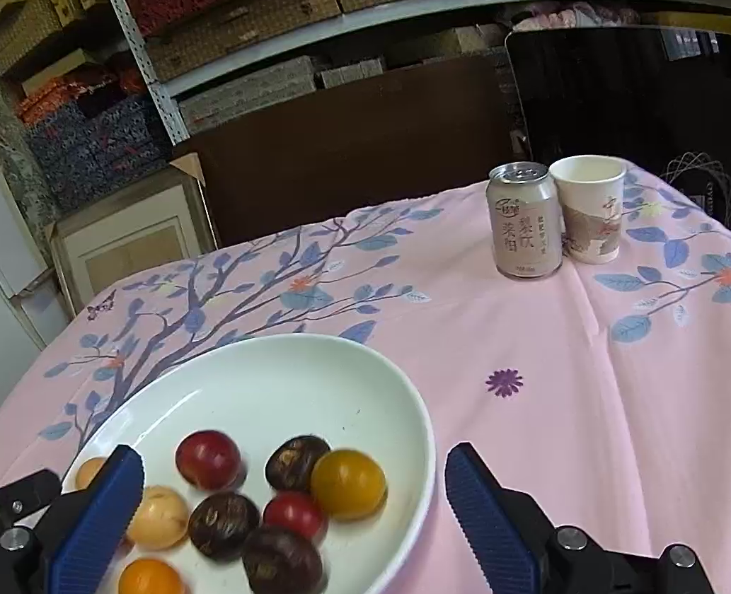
Give the depth of the white plate near <364, 373> relative to the camera.
(1) 28 cm (2) 57 cm

1

I need to know if the pink tablecloth near <612, 402> is closer than 45 cm to the camera.
(1) No (2) Yes

2

What's the range from the camera to the spot at pixel <146, 499>?
(1) 13 cm (2) 21 cm

2

Can you tell if the spot at pixel <575, 90> is more than 44 cm away from the camera?
(1) Yes (2) No

1

What distance separates the spot at pixel <451, 177> from the camera?
(1) 700 cm (2) 108 cm (3) 375 cm (4) 201 cm

2

